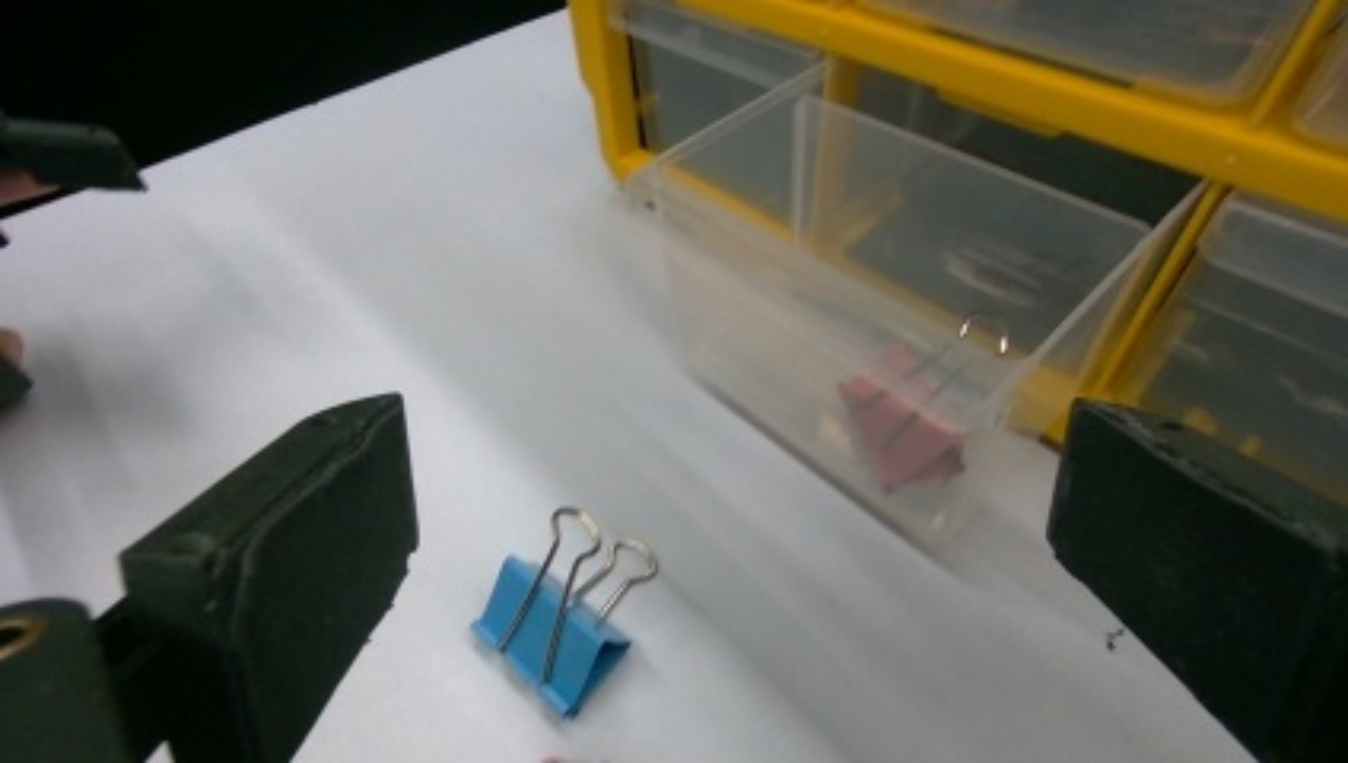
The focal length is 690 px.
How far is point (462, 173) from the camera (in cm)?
40.3
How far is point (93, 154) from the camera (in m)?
0.250
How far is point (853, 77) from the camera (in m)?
0.232
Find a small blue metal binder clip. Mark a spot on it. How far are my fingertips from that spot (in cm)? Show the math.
Where the fingertips would meet: at (727, 421), depth: about 11.2 cm
Small blue metal binder clip: at (564, 646), depth: about 19.3 cm
Ahead = object depth - fingertip depth = 19.3 - 11.2 = 8.1 cm
Right of the fingertips: about -3.9 cm
Down from the fingertips: about 6.8 cm
Straight-line distance = sqrt(ahead^2 + right^2 + down^2) = sqrt(8.1^2 + (-3.9)^2 + 6.8^2) = 11.3 cm
